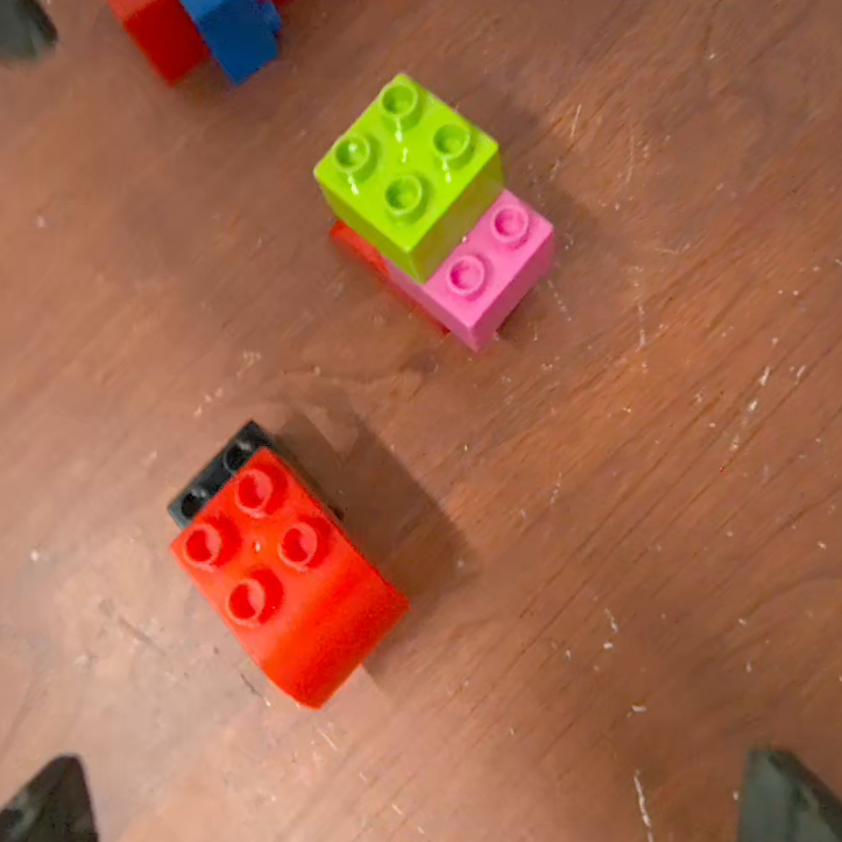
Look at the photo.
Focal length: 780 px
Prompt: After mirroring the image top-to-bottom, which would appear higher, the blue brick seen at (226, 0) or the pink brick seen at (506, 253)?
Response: the pink brick

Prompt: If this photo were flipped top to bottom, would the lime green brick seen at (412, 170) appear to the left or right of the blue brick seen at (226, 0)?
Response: right

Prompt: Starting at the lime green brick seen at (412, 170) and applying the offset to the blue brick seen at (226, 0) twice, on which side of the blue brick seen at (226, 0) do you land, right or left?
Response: left

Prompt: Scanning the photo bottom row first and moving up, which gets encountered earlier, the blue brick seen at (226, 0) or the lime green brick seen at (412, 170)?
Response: the lime green brick

